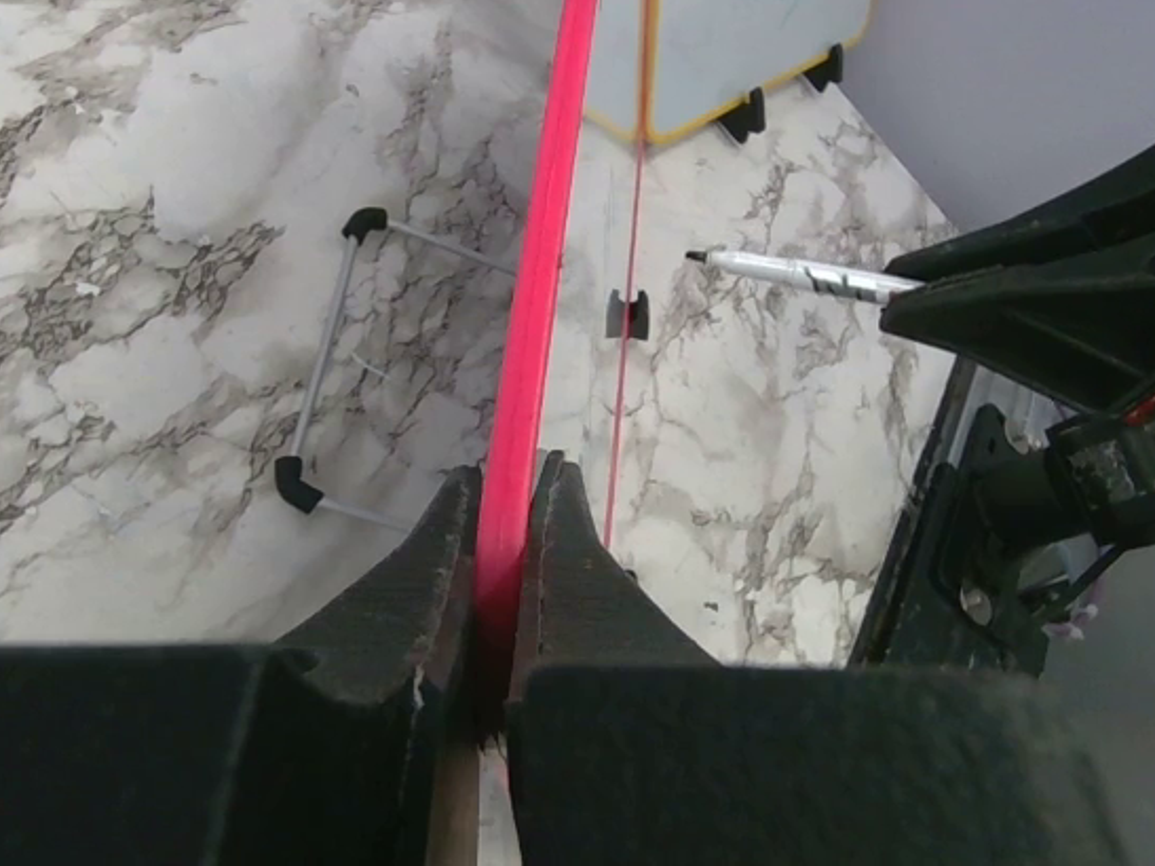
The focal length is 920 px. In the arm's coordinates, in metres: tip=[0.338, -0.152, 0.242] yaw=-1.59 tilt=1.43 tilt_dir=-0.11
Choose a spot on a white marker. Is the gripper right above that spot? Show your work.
White marker: at (826, 279)
Where the gripper would land: (187, 707)
Error right in the picture ≈ 0.139 m
Error up in the picture ≈ 0.119 m
Picture right, in the arm's axes = (cos(yaw), sin(yaw)) = (cos(-1.59), sin(-1.59)) = (-0.019, -1.000)
Picture up, in the arm's axes = (-sin(yaw), cos(yaw)) = (1.000, -0.019)
Move = error right * picture right + error up * picture up = 0.139 * (-0.019, -1.000) + 0.119 * (1.000, -0.019) = (0.116, -0.141) m
Target = tip + move = (0.338, -0.152) + (0.116, -0.141) = (0.454, -0.293) m
Distance to move = sqrt(0.116^2 + (-0.141)^2) = 0.183 m
Lined up (within 0.02 m)? 0.183 >= 0.02, so no
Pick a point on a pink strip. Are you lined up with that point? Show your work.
Pink strip: at (541, 252)
Where the gripper would land: (187, 707)
Error right in the picture ≈ -0.012 m (measured in the arm's xy plane; from this camera angle, the point appears right of the landing spot)
Error up in the picture ≈ 0.023 m
Picture right, in the arm's axes = (cos(yaw), sin(yaw)) = (cos(-1.59), sin(-1.59)) = (-0.019, -1.000)
Picture up, in the arm's axes = (-sin(yaw), cos(yaw)) = (1.000, -0.019)
Move = error right * picture right + error up * picture up = -0.012 * (-0.019, -1.000) + 0.023 * (1.000, -0.019) = (0.023, 0.012) m
Target = tip + move = (0.338, -0.152) + (0.023, 0.012) = (0.361, -0.140) m
Distance to move = sqrt(0.023^2 + 0.012^2) = 0.026 m
Lined up (within 0.02 m)? 0.026 >= 0.02, so no
